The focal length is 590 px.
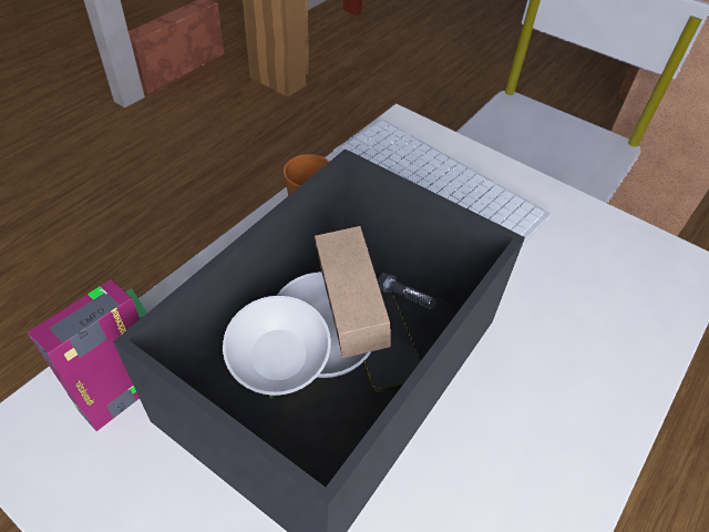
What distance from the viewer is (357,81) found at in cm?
260.2

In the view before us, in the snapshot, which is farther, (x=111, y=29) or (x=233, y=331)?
(x=111, y=29)

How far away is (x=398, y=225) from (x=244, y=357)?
27.6cm

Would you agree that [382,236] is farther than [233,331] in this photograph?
Yes

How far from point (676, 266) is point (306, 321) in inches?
23.41

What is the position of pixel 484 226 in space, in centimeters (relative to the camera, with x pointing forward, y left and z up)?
(70.5, -15.5, 4.7)

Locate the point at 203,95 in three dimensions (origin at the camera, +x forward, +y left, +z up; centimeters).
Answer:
(247.6, 63.1, 70.9)

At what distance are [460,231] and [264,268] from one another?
0.809 feet

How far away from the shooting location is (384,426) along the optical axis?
0.528m

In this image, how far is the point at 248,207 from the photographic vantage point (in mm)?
2054

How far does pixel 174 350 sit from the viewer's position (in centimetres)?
65.1

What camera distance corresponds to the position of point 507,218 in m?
0.933

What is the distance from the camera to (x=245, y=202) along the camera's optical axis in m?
2.071

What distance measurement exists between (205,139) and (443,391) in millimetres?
1813

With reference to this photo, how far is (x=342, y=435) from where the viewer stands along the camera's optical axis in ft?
2.290

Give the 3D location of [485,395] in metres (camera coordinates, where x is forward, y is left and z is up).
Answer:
(0.745, -0.165, -0.162)

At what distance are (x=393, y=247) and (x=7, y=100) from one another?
2226 millimetres

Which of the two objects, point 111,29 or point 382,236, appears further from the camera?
point 111,29

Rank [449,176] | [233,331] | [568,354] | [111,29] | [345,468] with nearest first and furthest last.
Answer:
[345,468]
[233,331]
[568,354]
[449,176]
[111,29]

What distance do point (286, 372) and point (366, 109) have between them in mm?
1973

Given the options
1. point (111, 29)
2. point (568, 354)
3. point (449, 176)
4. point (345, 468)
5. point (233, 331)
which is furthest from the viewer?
point (111, 29)

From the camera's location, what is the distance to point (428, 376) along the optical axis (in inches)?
23.13

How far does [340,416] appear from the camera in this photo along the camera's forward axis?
714mm
